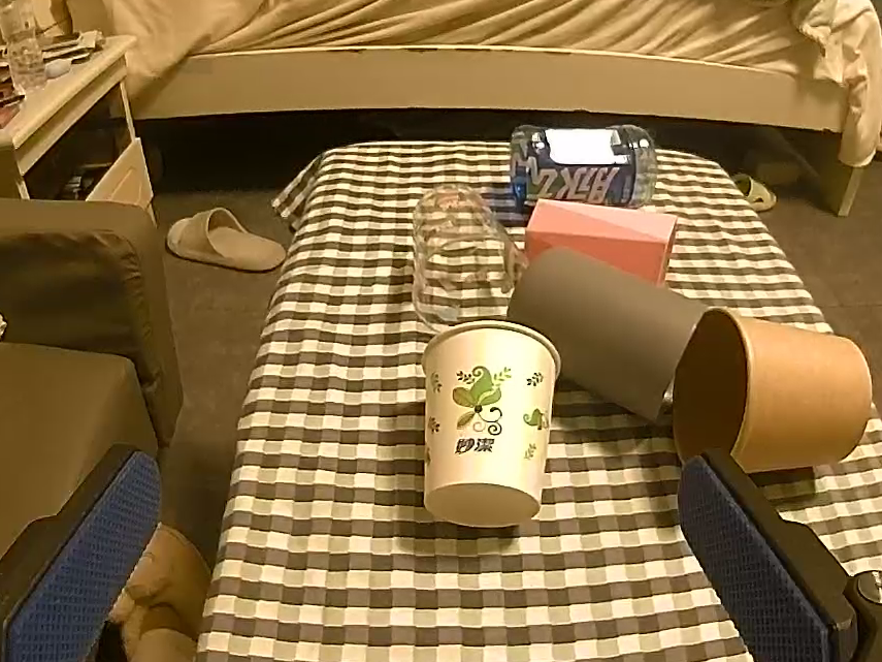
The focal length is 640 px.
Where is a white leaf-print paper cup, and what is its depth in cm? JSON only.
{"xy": [488, 423], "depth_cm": 27.5}
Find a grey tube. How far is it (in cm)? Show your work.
Position in the image: (601, 336)
Edges: (575, 384), (622, 270)
Apparent size = sqrt((622 - 575)**2 + (384 - 270)**2) = 123 px
Actual size ~ 6.8 cm
Distance from the camera = focal length * actual size / apparent size = 640 * 6.8 / 123 = 35.4 cm
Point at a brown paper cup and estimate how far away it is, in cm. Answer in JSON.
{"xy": [777, 387], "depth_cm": 26.2}
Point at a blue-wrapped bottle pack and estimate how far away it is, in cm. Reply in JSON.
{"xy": [581, 176], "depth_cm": 47.7}
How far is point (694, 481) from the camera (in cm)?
10.2
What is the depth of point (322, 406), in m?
0.35
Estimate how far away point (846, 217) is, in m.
1.50
